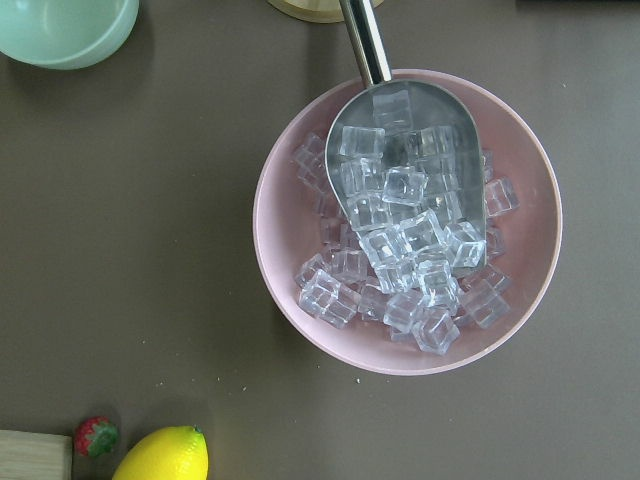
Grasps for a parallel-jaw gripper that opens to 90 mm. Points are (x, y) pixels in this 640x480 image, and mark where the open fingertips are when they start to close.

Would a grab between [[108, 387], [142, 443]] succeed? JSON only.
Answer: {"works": false, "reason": "misses"}

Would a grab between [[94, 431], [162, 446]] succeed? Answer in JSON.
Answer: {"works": false, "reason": "finger_hits_object"}

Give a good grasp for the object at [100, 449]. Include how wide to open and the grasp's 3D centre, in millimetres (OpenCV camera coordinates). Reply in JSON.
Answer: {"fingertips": [[83, 406], [122, 459]], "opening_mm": 57, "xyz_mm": [-189, 168, 399]}

